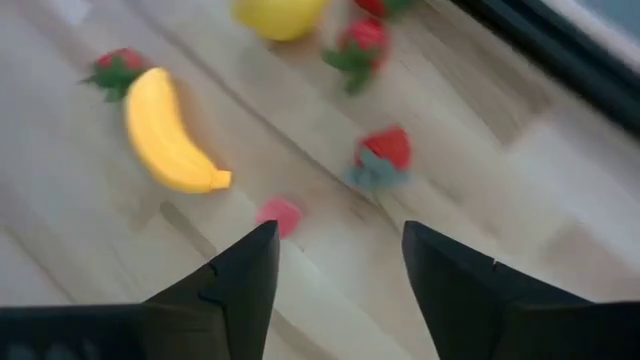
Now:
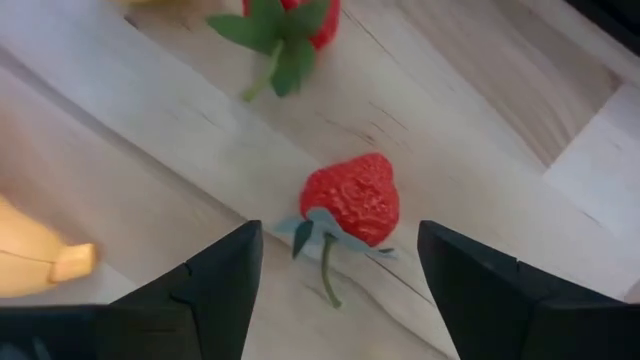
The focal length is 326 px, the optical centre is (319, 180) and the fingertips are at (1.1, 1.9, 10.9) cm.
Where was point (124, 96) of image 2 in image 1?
[262, 91]
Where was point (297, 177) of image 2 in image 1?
[353, 141]
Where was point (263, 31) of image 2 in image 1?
[347, 59]
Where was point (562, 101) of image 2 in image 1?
[515, 107]
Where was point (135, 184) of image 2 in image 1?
[259, 139]
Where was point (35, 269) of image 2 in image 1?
[204, 179]
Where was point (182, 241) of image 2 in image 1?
[282, 175]
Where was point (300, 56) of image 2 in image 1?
[363, 75]
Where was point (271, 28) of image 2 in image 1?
[352, 58]
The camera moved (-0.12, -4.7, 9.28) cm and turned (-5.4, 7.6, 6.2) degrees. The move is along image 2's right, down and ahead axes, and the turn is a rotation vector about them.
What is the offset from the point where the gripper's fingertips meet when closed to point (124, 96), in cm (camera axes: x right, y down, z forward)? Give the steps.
Match in image 1: (262, 91)
Lens distortion: small
Corrected for the turn = (262, 91) rotated by (5.4, -7.6, -6.2) degrees = (202, 63)
Shift in x = 202 - 124 = 78 px
Pixels from centre = 202 - 319 = -117 px
Depth = (focal length * move right - pixels from centre * move ahead) / shift = (326 * (-0.12) - (-117) * 9.28) / 78 = (-39.12 - (-1085.76)) / 78 = 1046.64 / 78 = 13.4 cm
Right of the camera = (x - centre x) * depth / focal length = (124 - 319) * 13.4 / 326 = -8.0 cm
Down from the camera = (y - centre y) * depth / focal length = (96 - 180) * 13.4 / 326 = -3.5 cm
Offset = (right, down, depth) - fingertips = (-8.0, -3.5, 13.4) - (1.1, 1.9, 10.9) = (-9.1, -5.4, 2.5) cm
Between the fingers? no
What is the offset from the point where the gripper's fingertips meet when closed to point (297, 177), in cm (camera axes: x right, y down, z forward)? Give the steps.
Match in image 1: (353, 141)
Lens distortion: small
Corrected for the turn = (353, 141) rotated by (5.4, -7.6, -6.2) degrees = (304, 108)
Shift in y = 108 - 177 = -69 px
Pixels from centre = 108 - 180 = -72 px
Depth = (focal length * move down - pixels from centre * move ahead) / shift = (326 * (-4.7) - (-72) * 9.28) / (-69) = (-1532.2 - (-668.16)) / (-69) = -864.04 / (-69) = 12.5 cm
Right of the camera = (x - centre x) * depth / focal length = (297 - 319) * 12.5 / 326 = -0.8 cm
Down from the camera = (y - centre y) * depth / focal length = (177 - 180) * 12.5 / 326 = -0.1 cm
Offset = (right, down, depth) - fingertips = (-0.8, -0.1, 12.5) - (1.1, 1.9, 10.9) = (-1.9, -2.0, 1.6) cm
Between the fingers? no
